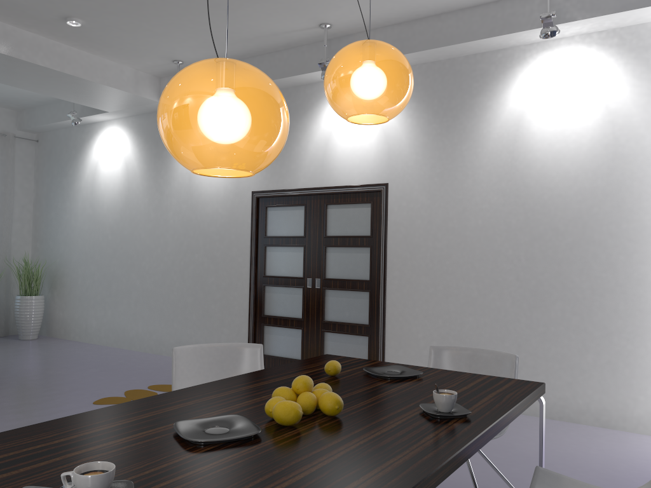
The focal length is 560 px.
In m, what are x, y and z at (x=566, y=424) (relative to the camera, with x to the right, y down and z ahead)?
(1.94, 1.46, 4.55)

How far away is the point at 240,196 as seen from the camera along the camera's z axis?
21.8 feet

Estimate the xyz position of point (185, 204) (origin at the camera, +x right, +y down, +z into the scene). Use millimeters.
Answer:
(-1768, -503, 7142)

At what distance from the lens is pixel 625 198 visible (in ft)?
14.6

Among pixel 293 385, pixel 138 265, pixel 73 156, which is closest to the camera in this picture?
pixel 293 385

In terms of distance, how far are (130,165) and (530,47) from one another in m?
5.34

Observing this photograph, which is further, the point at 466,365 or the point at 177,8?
the point at 177,8

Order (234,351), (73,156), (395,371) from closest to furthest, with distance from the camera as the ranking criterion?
(395,371) → (234,351) → (73,156)

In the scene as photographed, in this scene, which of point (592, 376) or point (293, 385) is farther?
point (592, 376)

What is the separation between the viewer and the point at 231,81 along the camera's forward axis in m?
1.40

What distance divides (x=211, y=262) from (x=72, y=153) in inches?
131

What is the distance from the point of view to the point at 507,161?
4963 millimetres

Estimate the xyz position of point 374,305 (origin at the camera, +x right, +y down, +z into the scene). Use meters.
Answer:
(0.49, 0.62, 5.66)

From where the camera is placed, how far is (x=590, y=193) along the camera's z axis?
4.59m

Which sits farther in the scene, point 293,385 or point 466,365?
point 466,365

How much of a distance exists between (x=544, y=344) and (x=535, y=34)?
2.59 meters

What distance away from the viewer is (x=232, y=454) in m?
1.47

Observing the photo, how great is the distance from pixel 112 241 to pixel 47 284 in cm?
171

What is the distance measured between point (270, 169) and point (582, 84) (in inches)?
130

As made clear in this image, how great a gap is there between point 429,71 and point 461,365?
319cm

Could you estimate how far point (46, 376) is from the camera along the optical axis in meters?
5.90

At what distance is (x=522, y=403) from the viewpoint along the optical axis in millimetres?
2101

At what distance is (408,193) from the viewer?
5.47 metres
